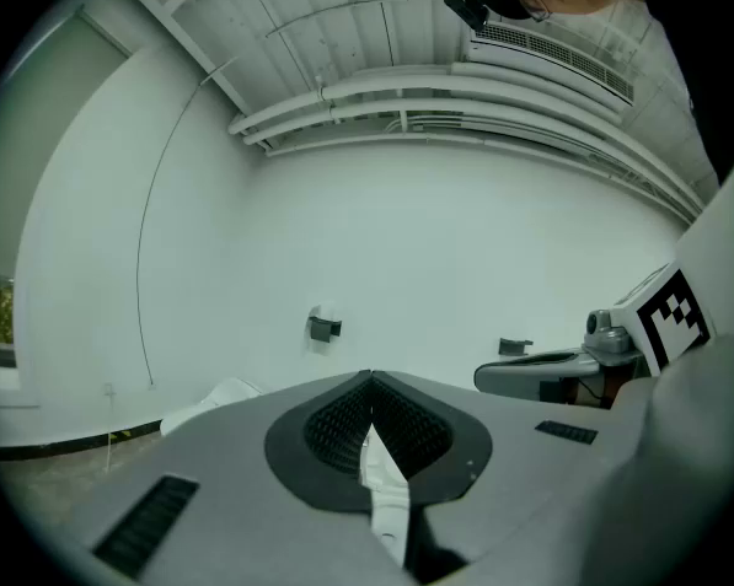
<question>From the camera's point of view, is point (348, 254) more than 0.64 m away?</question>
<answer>Yes.</answer>
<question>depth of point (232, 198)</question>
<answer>Approx. 1.38 m.</answer>
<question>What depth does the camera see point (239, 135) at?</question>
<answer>Approx. 1.24 m.</answer>
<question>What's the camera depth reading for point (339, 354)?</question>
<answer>Approx. 1.15 m.</answer>
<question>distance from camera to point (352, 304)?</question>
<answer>Approx. 1.18 m.</answer>
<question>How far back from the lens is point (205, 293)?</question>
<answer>Approx. 1.25 m.</answer>
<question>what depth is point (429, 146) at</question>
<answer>Approx. 1.20 m.</answer>
